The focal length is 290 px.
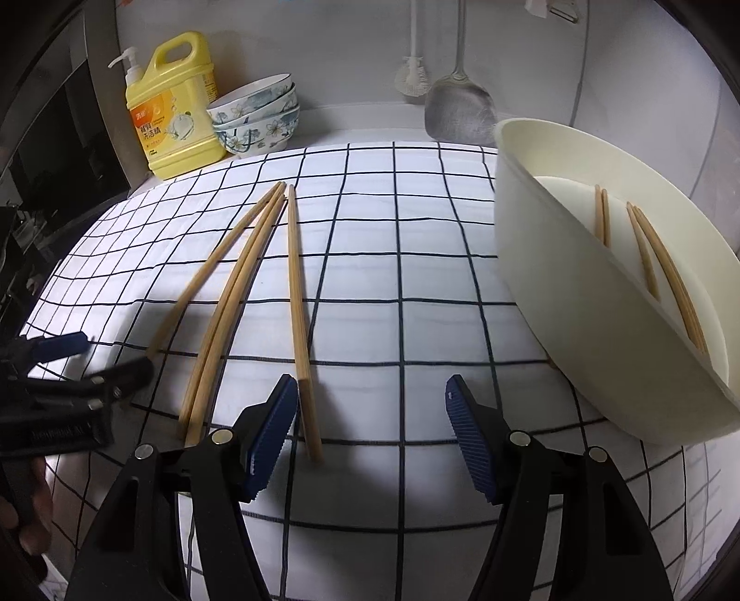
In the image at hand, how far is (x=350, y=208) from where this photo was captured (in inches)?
8.49

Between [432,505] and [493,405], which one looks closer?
[432,505]

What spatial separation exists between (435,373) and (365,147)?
24.2 centimetres

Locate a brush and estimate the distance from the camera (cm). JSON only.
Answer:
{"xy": [414, 79], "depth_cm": 28.4}

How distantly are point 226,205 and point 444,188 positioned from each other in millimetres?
206

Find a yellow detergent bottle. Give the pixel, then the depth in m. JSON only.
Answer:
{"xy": [173, 120], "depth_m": 0.245}

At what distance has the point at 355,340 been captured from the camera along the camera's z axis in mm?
145

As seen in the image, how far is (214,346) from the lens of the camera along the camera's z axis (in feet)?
0.464

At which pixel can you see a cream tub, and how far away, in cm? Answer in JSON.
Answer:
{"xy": [578, 315], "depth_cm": 9.1}

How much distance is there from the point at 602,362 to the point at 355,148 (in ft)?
0.923

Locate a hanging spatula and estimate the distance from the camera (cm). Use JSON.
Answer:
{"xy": [458, 111], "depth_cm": 26.3}

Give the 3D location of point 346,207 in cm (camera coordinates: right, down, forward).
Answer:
(-2.0, -8.6, 21.6)

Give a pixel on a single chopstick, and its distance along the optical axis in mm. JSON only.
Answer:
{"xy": [298, 319], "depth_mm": 151}

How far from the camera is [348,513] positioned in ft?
0.312

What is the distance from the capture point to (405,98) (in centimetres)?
31.8

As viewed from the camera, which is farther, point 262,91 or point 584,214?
point 262,91

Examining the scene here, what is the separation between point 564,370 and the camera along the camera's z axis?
0.378 ft

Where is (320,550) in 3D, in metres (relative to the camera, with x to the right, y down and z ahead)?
(-0.021, 0.095, 0.085)

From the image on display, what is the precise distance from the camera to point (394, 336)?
5.72 inches

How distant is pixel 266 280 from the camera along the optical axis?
0.172m

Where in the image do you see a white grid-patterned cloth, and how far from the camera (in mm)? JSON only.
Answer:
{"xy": [393, 287], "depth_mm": 165}

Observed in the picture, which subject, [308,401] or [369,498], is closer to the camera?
[369,498]

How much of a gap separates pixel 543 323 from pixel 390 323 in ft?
0.261
